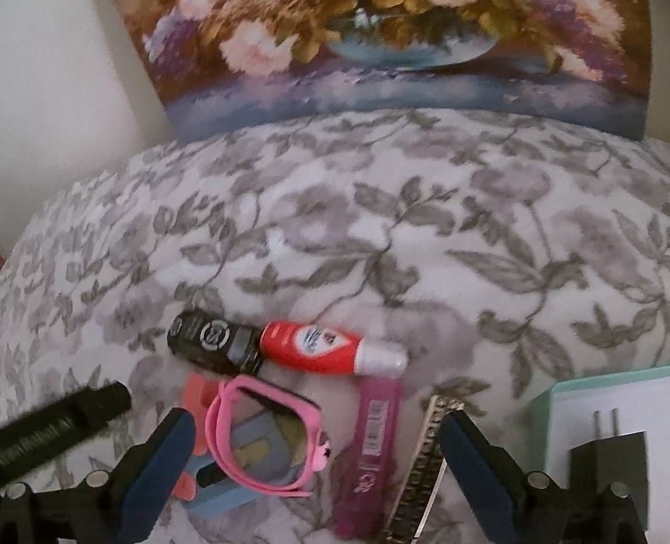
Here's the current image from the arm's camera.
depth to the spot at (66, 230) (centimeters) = 36.8
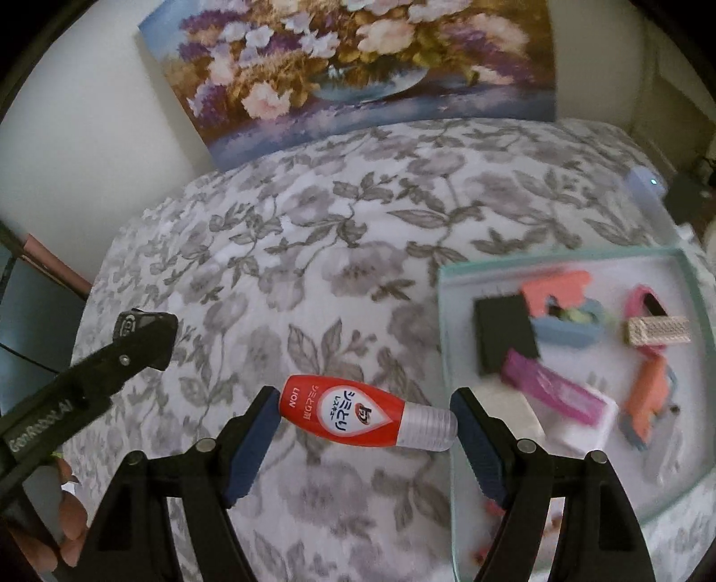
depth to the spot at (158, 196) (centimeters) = 51.7
